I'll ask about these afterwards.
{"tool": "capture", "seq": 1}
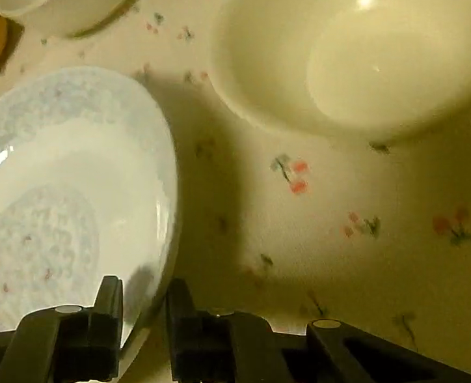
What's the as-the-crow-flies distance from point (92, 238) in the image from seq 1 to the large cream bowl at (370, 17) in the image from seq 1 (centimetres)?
Approx. 14.9 cm.
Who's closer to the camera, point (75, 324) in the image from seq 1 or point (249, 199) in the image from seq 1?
Point (75, 324) in the image from seq 1.
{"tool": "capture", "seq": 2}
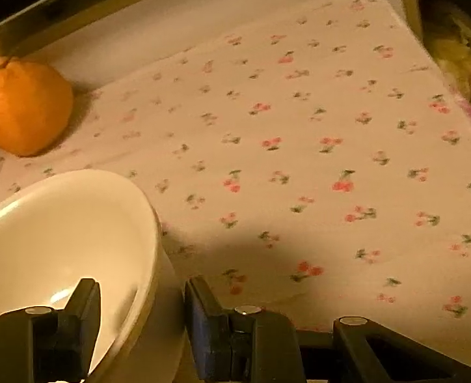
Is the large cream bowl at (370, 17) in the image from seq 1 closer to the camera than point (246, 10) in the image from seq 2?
Yes.
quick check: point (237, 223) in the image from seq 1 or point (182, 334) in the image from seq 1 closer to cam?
Point (182, 334) in the image from seq 1.
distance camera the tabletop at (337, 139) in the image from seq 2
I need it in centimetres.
Approx. 32.7 cm.
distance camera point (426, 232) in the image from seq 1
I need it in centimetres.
Approx. 15.6 cm.
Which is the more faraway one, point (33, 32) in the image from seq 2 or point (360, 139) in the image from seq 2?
Point (33, 32) in the image from seq 2.
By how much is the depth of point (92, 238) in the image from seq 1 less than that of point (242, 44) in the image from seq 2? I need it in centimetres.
27.3 cm.
